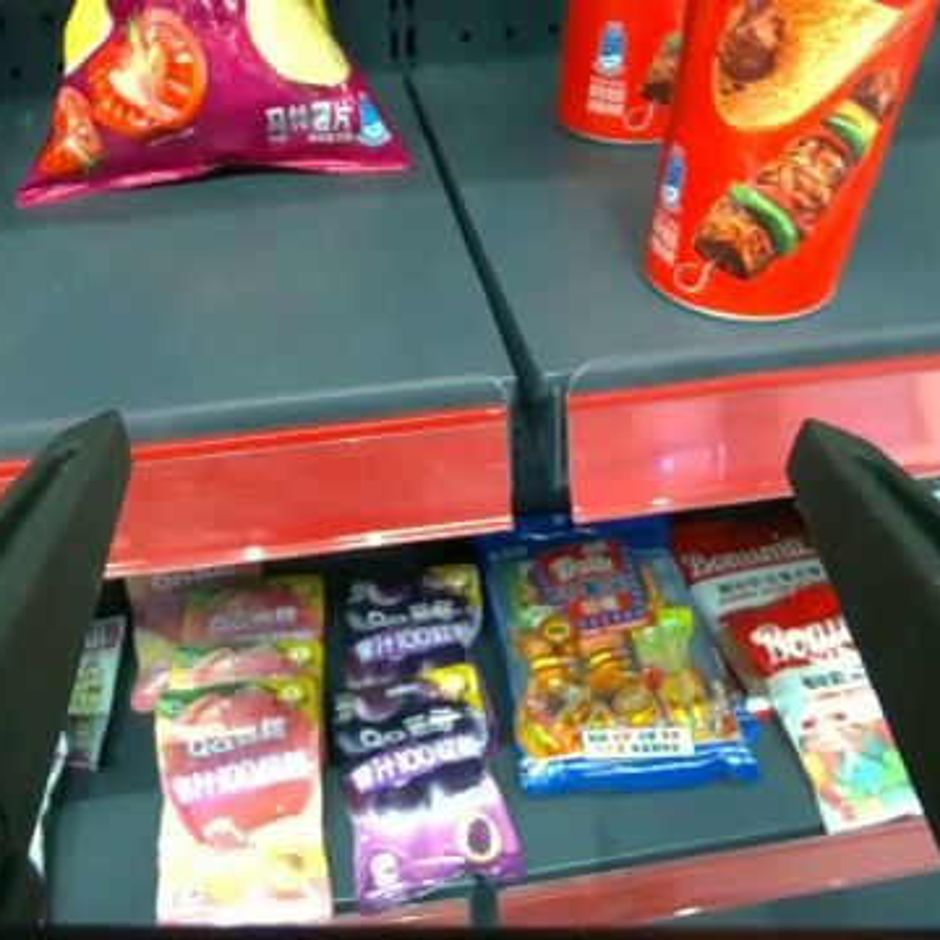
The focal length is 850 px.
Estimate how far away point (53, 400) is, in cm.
25.9
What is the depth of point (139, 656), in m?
0.676
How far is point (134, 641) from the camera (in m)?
0.694
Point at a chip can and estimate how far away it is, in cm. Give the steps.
Location: (795, 82)
Opposite edges: (668, 131), (879, 167)
Apparent span = √((879 - 668)² + (167 - 131)²) = 214 px
Actual span ≈ 6.3 cm
Depth = focal length × actual span / apparent span = 850 × 6.3 / 214 = 25.0 cm
